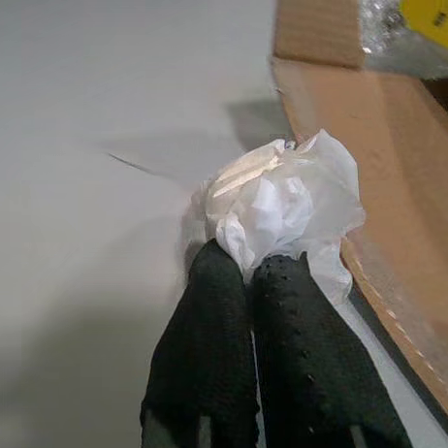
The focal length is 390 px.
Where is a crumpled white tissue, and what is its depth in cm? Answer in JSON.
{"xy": [285, 202], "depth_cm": 9.2}
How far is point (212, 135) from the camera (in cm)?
19.4
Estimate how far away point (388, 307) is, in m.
0.110
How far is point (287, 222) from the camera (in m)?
0.090
